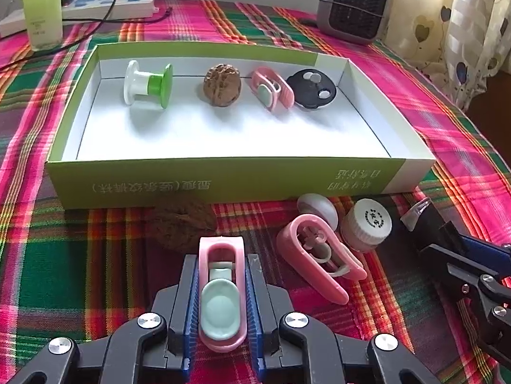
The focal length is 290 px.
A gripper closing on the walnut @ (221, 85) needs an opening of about three centimetres.
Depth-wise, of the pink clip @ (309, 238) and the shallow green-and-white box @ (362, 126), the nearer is the pink clip.
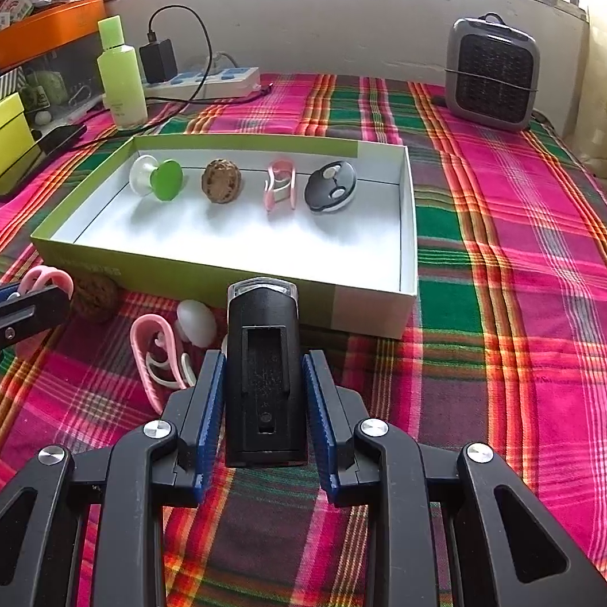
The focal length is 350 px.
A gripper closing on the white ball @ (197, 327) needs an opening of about two centimetres.
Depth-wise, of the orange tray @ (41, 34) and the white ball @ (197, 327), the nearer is the white ball.
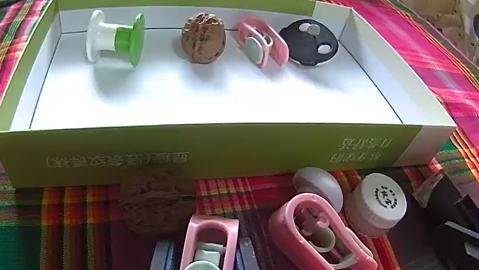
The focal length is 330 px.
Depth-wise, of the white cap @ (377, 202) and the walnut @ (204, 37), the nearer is the white cap.
